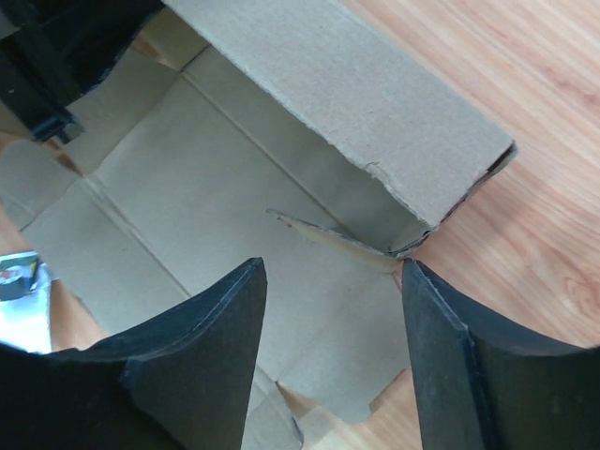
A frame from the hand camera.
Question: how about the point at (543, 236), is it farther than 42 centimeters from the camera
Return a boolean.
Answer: False

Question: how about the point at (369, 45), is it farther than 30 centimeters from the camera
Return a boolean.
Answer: False

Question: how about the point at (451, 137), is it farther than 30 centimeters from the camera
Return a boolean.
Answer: False

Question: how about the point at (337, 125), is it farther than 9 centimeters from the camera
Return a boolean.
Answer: True

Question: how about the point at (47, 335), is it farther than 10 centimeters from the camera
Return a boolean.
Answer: True

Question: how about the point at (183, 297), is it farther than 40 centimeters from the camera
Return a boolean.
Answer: False

